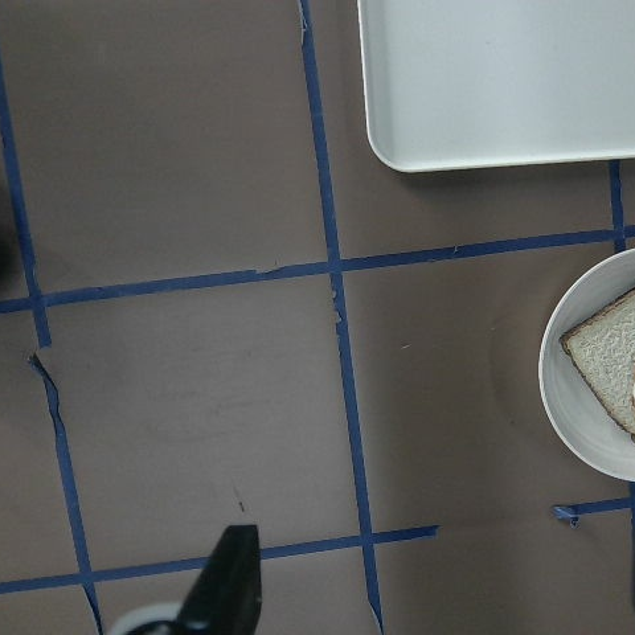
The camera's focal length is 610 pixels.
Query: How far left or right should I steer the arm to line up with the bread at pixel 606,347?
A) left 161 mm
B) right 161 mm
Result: B
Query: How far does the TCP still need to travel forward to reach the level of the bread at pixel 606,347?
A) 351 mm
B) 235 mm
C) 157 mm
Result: A
